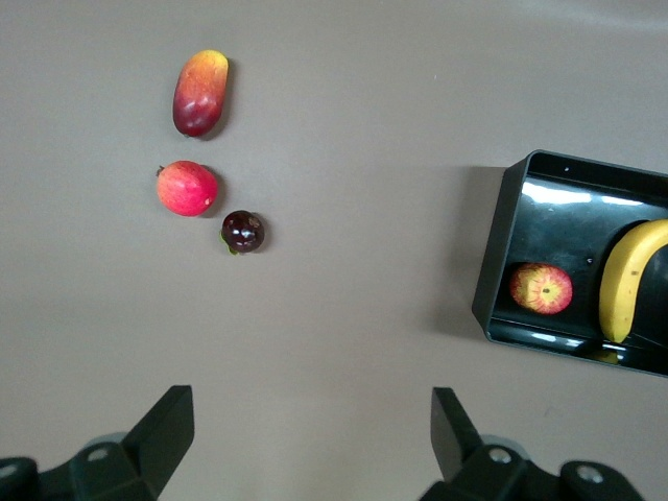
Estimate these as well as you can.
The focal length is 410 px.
How far away does the banana at pixel (x=626, y=277) sit from the point where this was shot? Round it.
22 in
What distance separates the point at (x=355, y=443) from the camera? Round it.
25 in
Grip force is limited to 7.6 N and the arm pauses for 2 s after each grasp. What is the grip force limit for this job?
The grip force limit is 7.6 N.
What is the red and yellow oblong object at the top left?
A mango
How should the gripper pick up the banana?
Grip it gently around the middle so the soft fruit doesn't bruise.
Checking: how far is the banana at pixel (x=626, y=277) from the apple at pixel (x=542, y=289)? Round it.
5 in
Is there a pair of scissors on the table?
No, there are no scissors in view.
